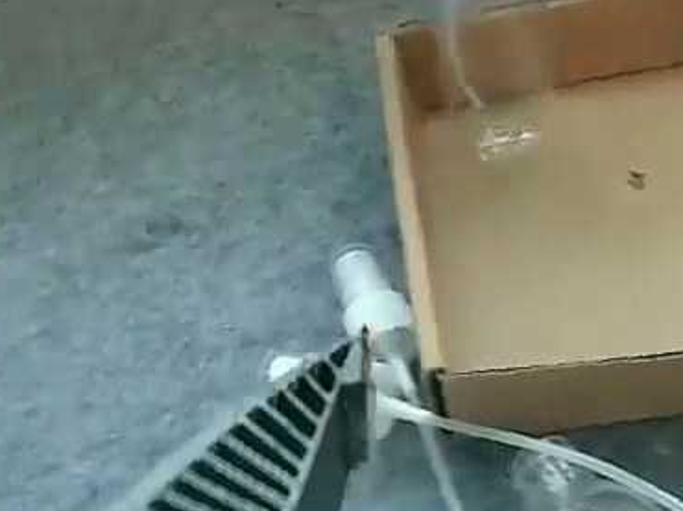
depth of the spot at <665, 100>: 32 centimeters.
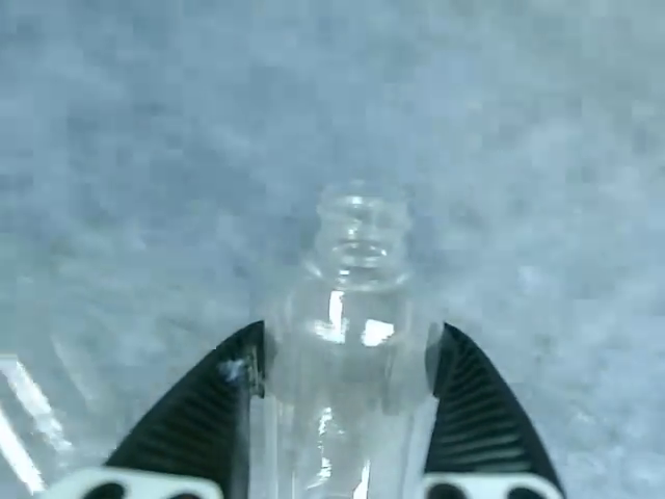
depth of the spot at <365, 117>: 10 centimeters.
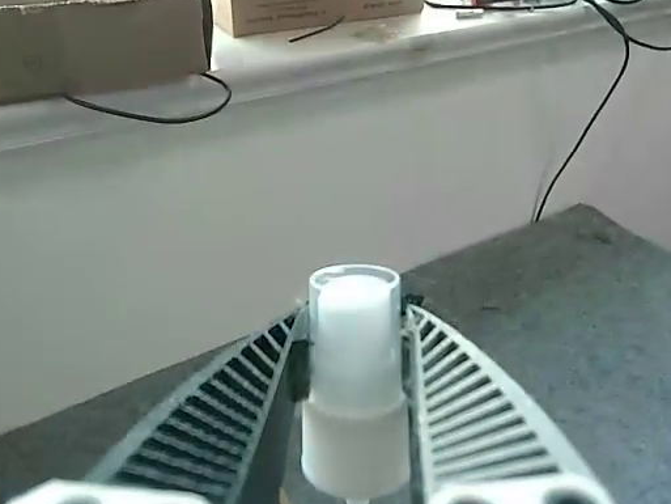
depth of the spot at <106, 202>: 43 centimeters.
